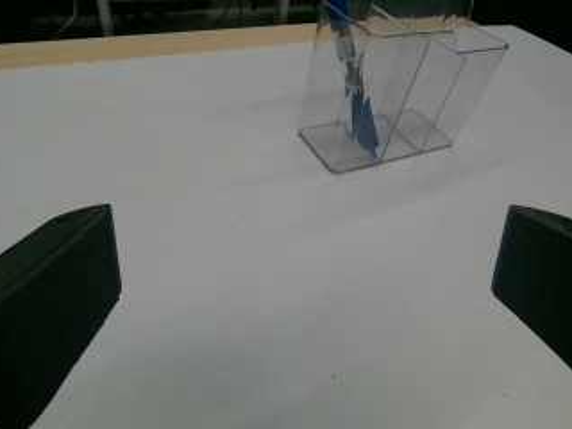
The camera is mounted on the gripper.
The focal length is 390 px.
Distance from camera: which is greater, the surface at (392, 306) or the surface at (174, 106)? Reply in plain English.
Looks like the surface at (174, 106).

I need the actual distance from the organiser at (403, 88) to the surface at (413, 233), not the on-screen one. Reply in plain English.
Around 0.094 m.

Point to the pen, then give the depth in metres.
(353, 84), 0.236 m

